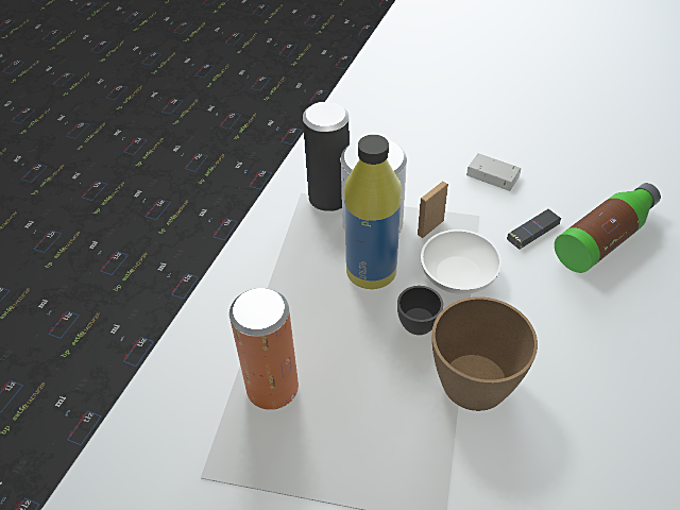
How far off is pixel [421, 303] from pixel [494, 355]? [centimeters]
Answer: 9.8
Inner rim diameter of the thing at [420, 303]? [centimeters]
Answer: 4.3
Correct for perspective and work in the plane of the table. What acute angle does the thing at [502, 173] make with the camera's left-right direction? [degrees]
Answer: 31
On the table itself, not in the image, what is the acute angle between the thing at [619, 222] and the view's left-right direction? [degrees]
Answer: 40
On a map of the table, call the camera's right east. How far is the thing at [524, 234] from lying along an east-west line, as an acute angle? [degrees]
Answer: 36
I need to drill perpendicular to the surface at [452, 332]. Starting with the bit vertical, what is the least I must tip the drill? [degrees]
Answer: 78
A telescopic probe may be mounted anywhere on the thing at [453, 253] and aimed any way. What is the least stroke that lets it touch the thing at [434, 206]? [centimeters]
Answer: 2.3
